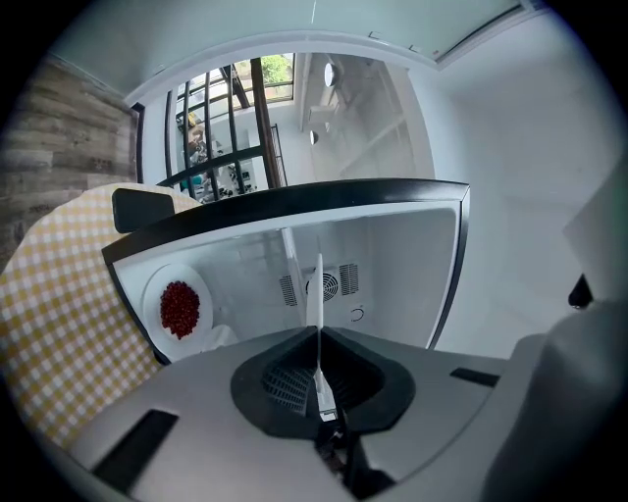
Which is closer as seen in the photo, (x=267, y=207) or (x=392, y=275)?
(x=267, y=207)

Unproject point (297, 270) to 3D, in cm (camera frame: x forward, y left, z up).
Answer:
(33.4, 4.0, -4.2)

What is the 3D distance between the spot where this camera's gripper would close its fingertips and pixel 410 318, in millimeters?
209

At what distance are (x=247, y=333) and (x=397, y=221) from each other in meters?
0.438

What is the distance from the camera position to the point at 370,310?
390 mm

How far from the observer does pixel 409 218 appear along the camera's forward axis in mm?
195

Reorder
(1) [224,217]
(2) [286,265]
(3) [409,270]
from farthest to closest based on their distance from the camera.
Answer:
(2) [286,265] > (3) [409,270] > (1) [224,217]

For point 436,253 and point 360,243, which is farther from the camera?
point 360,243

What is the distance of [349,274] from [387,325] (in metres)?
0.155

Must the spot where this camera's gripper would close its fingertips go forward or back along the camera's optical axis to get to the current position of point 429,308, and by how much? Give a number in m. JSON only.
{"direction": "forward", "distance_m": 0.073}

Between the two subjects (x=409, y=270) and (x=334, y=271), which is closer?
(x=409, y=270)

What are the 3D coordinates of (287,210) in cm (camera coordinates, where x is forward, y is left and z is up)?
(10.3, 2.0, 3.0)

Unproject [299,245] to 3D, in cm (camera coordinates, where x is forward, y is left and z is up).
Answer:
(32.3, 3.4, 1.4)

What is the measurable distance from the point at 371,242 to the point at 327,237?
102 mm

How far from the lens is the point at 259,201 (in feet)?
0.322

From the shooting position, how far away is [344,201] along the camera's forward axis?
108 millimetres

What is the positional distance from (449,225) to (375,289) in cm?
25.0

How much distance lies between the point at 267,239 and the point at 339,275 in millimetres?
190

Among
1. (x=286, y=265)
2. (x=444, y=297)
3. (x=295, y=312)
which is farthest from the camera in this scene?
(x=295, y=312)

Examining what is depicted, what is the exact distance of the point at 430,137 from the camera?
825mm

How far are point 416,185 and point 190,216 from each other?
19.1 cm

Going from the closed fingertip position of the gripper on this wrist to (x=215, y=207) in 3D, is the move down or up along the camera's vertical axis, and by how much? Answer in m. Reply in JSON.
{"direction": "up", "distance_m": 0.086}

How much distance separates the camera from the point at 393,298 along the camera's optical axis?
274mm

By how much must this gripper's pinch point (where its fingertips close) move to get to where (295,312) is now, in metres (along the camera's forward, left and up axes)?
(0.255, 0.059, -0.103)

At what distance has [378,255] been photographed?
311 mm

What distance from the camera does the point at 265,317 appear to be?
35.4 cm

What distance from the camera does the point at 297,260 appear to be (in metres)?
0.330
